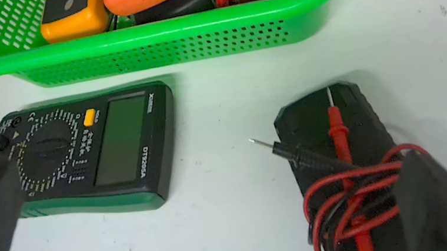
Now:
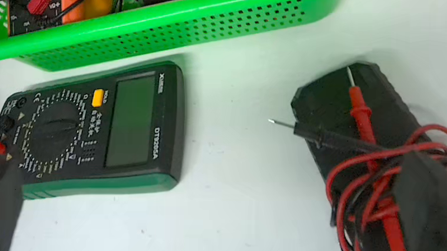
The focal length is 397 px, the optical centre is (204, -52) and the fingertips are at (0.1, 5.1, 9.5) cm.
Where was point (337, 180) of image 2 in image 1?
[314, 198]
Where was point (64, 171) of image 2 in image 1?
[56, 190]
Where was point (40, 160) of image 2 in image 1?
[33, 179]
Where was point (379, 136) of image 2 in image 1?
[355, 155]
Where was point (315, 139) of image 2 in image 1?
[293, 158]
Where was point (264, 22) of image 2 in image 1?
[249, 42]
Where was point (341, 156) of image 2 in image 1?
[318, 174]
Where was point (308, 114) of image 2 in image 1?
[289, 134]
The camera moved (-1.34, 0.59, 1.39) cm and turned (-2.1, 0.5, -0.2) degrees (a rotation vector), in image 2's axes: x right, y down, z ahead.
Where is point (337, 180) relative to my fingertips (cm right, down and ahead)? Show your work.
Match in image 1: (314, 198)
Lens distortion: small
With the camera's turn undone = (314, 198) rotated by (2.1, -0.5, 0.2) degrees = (307, 178)
Shift in x = 307 - 337 = -30 px
Pixels from centre = 307 - 204 = 103 px
Depth = (focal length * move right - pixels from centre * move ahead) / shift = (397 * (-1.34) - 103 * 1.39) / (-30) = (-531.98 - 143.17) / (-30) = -675.15 / (-30) = 22.5 cm
Right of the camera: about 7.5 cm
Down from the camera: about 12.3 cm
From the fingertips = (right, down, depth) - fingertips = (7.5, 12.3, 22.5) - (0.1, 5.1, 9.5) = (7.4, 7.2, 13.0) cm
Between the fingers? no
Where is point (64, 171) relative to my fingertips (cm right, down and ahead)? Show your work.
Match in image 1: (56, 190)
Lens distortion: small, but non-square pixels can throw off triangulation
Depth by eye: about 29.5 cm
Right of the camera: about -10.4 cm
Down from the camera: about 15.5 cm
From the fingertips = (right, down, depth) - fingertips = (-10.4, 15.5, 29.5) - (0.1, 5.1, 9.5) = (-10.5, 10.4, 20.0) cm
Between the fingers? no
